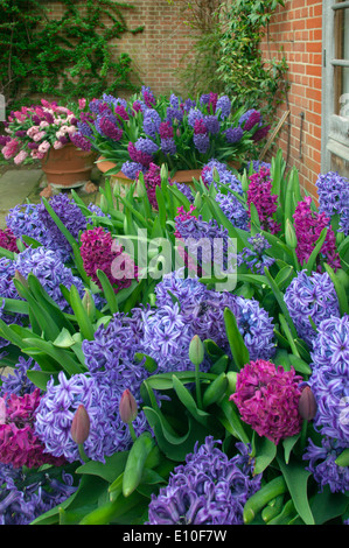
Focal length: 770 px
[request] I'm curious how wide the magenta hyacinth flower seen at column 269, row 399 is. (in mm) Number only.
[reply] 86
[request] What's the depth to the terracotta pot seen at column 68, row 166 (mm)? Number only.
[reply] 3952
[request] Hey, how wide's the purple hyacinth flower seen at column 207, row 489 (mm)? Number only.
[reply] 98
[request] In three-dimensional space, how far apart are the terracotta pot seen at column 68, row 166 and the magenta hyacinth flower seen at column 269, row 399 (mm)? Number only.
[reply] 3153
